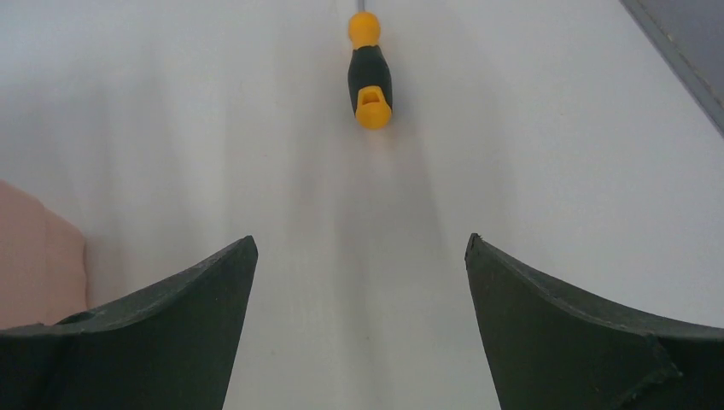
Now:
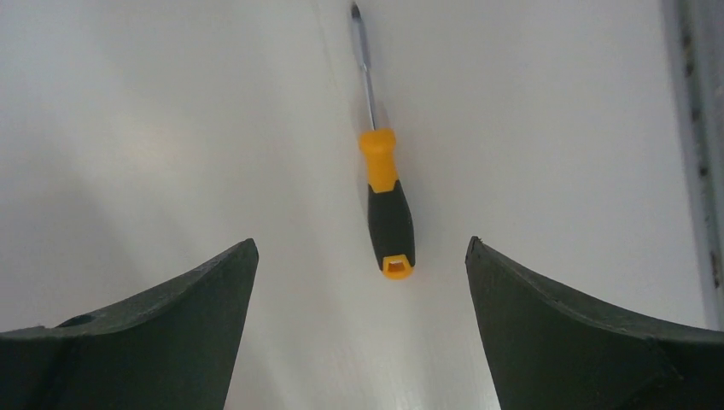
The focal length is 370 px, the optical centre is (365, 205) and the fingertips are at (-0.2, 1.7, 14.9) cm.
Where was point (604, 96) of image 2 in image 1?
out of view
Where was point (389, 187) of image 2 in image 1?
[369, 44]
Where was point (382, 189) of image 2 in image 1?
[362, 45]
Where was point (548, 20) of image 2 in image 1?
out of view
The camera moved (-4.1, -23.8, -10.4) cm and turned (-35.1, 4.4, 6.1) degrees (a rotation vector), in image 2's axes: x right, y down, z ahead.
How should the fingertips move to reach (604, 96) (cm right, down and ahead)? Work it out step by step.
Same point in image 1: out of view, so can't triangulate
Depth by eye: about 24.5 cm
Right of the camera: about 16.1 cm
Down from the camera: about -7.3 cm
From the fingertips = (right, down, depth) - fingertips = (16.1, -7.3, 24.5) - (-0.2, 1.7, 14.9) = (16.3, -9.0, 9.6) cm
Would closing now pinch that exact spot? no
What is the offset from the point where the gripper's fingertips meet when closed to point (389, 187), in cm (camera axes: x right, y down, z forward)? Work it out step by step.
Same point in image 1: (369, 44)
Lens distortion: small
Without the rotation = (369, 44) rotated by (35.1, -4.4, -6.1) degrees = (282, -401)
Parallax in y = -401 - 187 = -588 px
Pixels from centre = -401 - 205 = -606 px
Depth = (focal length * move down - pixels from centre * move ahead) / parallax = (370 * (-23.8) - (-606) * (-10.4)) / (-588) = (-8806 - 6302.4) / (-588) = -15108.4 / (-588) = 25.7 cm
Right of the camera = (x - centre x) * depth / focal length = (389 - 365) * 25.7 / 370 = 1.7 cm
Down from the camera = (y - centre y) * depth / focal length = (187 - 205) * 25.7 / 370 = -1.3 cm
From the fingertips = (right, down, depth) - fingertips = (1.7, -1.3, 25.7) - (-0.2, 1.7, 14.9) = (1.9, -3.0, 10.8) cm
Would closing now pinch that exact spot? no
